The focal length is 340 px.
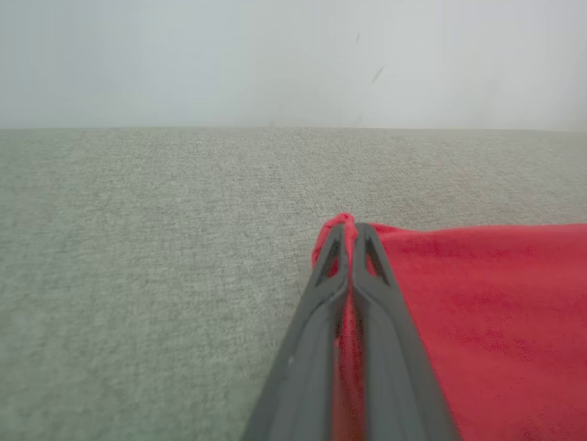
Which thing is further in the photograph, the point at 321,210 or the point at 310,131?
the point at 310,131

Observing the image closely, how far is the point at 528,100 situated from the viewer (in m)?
0.45

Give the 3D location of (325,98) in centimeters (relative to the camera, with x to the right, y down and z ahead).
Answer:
(3.7, -14.1, 39.1)

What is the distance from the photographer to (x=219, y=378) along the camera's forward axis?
0.09 metres

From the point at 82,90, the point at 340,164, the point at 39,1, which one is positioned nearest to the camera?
the point at 340,164

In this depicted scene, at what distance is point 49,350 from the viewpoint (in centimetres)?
9.7

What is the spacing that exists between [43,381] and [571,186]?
0.30m

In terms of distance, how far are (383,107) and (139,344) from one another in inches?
15.38

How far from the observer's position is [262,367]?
96 millimetres

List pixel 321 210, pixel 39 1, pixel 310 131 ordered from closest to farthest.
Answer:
pixel 321 210
pixel 310 131
pixel 39 1

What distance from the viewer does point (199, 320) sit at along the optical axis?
107 mm

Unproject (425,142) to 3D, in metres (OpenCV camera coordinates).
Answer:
(0.097, -0.058, 0.240)

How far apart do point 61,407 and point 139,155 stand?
0.421ft

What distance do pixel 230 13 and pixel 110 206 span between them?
0.26 meters

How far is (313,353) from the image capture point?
0.07m

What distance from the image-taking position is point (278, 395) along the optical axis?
0.06 m

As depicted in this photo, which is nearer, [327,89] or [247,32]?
[247,32]

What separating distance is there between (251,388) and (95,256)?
0.07 m

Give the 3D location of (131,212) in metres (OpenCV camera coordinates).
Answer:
(-0.064, -0.003, 0.144)

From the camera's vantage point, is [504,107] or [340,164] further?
[504,107]

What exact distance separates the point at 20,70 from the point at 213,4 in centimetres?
17.8

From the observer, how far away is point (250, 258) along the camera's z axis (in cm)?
12.8

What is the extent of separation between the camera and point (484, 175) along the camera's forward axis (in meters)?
0.20
